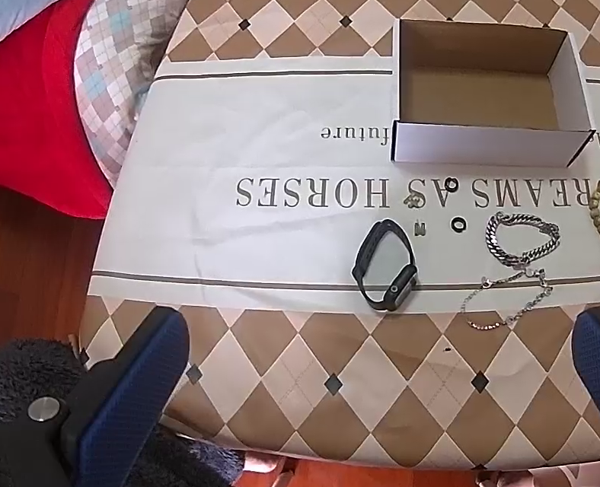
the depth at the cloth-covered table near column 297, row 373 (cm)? 38.4
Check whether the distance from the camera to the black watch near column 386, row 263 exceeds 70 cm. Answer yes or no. No
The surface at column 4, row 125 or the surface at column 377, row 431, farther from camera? surface at column 4, row 125
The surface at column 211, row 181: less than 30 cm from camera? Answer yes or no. No
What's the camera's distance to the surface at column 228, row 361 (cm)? 39.4
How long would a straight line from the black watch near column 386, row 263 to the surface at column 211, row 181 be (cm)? 18.5
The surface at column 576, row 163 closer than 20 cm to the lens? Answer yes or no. No
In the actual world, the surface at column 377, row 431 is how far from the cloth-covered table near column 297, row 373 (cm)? 8.1
